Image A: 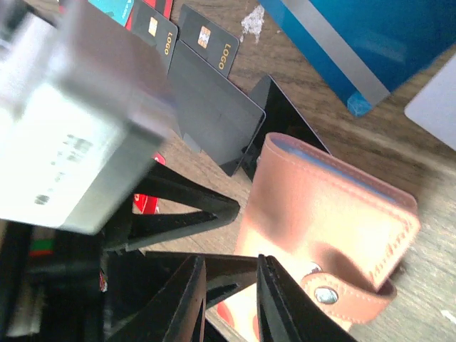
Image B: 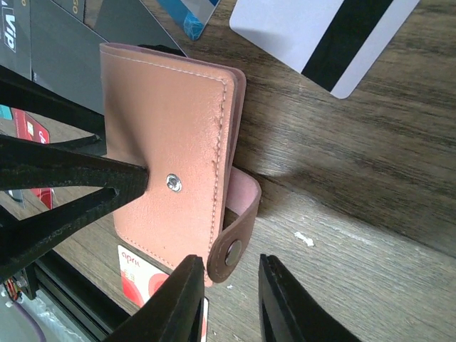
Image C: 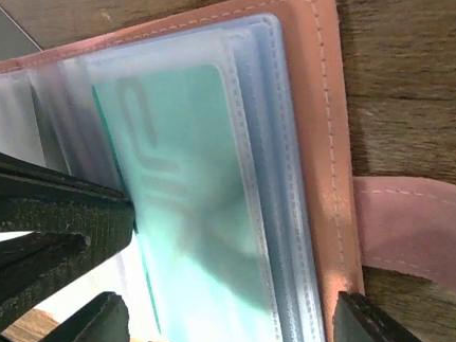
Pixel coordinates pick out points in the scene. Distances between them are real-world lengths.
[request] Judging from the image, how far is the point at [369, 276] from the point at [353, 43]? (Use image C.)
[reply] 5.3 cm
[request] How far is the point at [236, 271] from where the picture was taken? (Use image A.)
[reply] 11.8 cm
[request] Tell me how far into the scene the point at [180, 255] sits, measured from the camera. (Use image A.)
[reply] 10.4 cm
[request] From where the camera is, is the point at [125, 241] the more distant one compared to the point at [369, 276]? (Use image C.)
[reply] yes
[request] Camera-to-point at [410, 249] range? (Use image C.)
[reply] 8.7 cm
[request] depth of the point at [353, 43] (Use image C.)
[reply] 8.0 cm
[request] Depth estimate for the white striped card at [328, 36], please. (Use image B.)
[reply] 9.0 cm
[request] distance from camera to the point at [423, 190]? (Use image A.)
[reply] 11.4 cm
